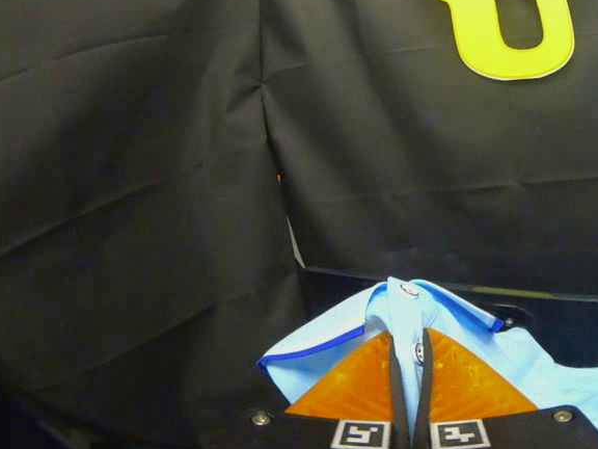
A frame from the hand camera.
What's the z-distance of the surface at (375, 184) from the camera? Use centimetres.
82.6 cm.
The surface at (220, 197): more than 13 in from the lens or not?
Yes.
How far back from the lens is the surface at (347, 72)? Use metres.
0.746 m.
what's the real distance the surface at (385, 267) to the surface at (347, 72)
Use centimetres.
59.7 cm.
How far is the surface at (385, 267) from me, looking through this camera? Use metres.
0.908 m.
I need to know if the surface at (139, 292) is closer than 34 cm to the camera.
No.
